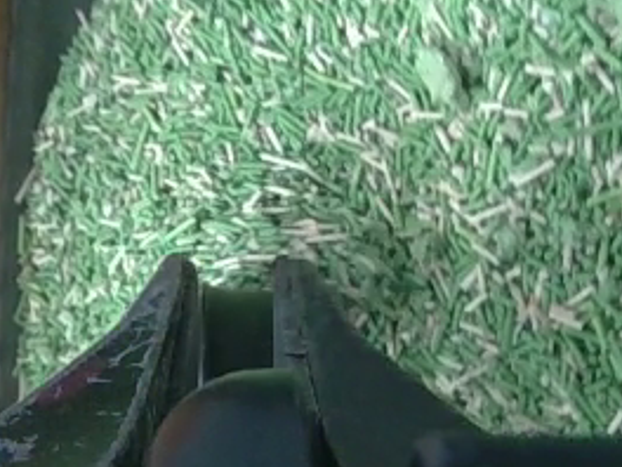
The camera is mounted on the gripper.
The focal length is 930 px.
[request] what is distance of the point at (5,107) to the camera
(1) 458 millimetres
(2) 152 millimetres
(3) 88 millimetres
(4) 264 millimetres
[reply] (4)
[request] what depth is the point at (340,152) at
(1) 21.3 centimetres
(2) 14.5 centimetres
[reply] (1)
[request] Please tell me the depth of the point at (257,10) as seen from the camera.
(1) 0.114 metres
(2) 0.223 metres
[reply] (2)
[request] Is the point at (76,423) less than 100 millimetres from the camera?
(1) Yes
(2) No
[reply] (1)
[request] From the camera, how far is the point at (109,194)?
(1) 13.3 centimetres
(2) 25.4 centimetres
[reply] (2)
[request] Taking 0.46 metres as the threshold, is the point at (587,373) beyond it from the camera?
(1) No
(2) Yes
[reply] (1)
